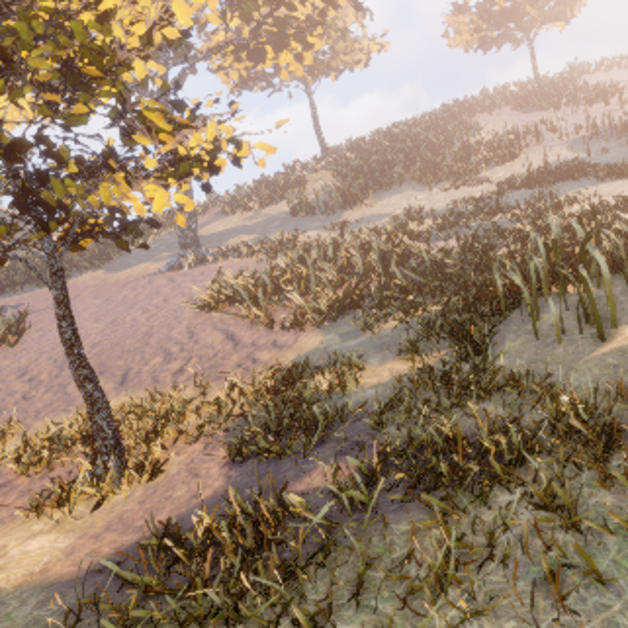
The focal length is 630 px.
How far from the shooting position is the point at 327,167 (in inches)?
1460

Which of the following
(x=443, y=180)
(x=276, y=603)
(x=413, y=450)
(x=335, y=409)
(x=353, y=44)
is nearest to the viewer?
(x=276, y=603)

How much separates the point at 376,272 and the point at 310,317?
150 inches

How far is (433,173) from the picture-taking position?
28808 mm

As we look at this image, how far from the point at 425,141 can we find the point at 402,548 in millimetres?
32272

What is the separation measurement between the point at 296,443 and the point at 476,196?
55.8ft

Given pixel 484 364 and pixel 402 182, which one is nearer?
pixel 484 364

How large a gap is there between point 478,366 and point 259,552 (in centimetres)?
335

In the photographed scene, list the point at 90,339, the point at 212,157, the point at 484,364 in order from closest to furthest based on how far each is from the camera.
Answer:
the point at 484,364, the point at 212,157, the point at 90,339

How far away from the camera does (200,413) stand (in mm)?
9287

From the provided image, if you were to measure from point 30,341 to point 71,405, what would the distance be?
6.11 meters

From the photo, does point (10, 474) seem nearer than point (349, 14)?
Yes

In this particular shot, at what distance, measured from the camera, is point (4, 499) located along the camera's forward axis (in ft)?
28.1

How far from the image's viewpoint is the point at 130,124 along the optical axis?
668 centimetres

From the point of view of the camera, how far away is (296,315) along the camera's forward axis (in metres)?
12.4

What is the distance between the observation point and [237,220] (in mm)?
33705

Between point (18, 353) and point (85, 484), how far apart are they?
31.7ft

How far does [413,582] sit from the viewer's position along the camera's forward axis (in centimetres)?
379

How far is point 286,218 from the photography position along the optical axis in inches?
1190

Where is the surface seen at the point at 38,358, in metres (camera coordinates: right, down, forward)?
(-5.85, 0.90, 15.14)

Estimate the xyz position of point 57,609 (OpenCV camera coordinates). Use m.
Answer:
(-1.78, 2.10, 5.09)

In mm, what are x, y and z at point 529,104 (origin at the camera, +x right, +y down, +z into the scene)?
(14340, -14004, 39040)
